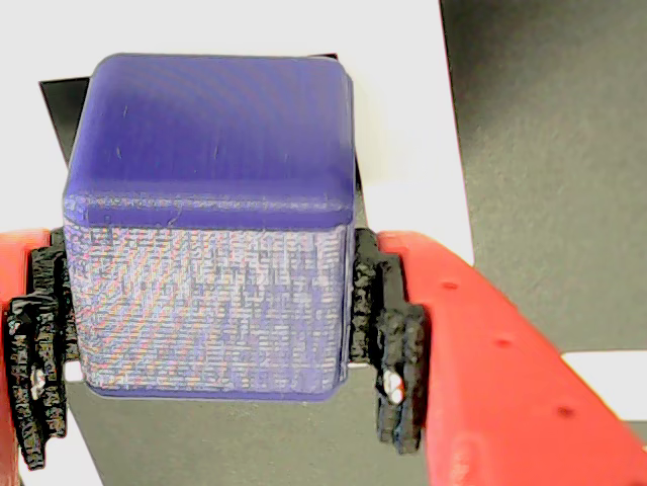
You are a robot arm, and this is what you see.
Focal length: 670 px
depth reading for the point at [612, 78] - 76 millimeters
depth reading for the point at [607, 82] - 77 millimeters
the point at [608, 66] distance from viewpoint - 76 millimeters
